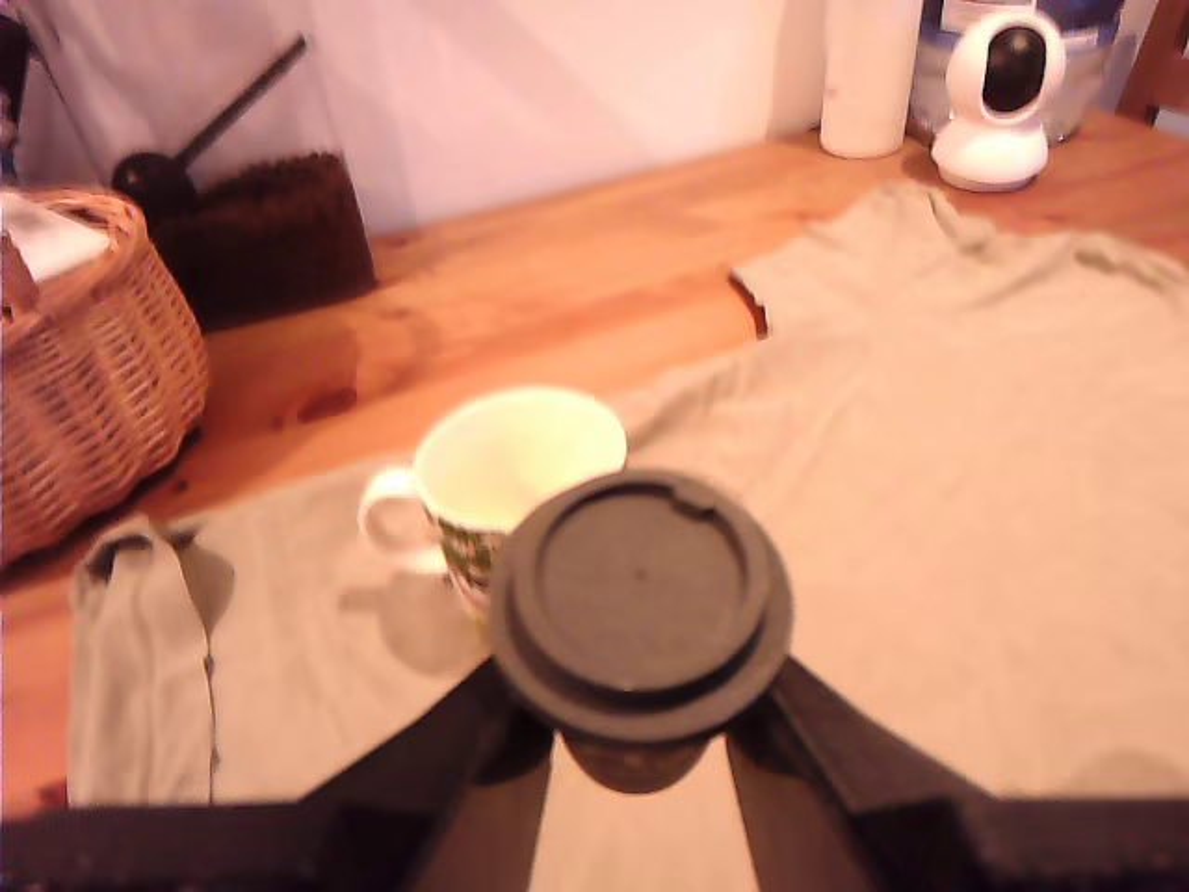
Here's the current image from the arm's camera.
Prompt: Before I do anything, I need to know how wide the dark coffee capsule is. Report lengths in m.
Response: 0.035

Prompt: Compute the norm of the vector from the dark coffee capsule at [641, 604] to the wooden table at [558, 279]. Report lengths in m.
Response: 0.519

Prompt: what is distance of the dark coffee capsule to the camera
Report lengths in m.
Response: 0.095

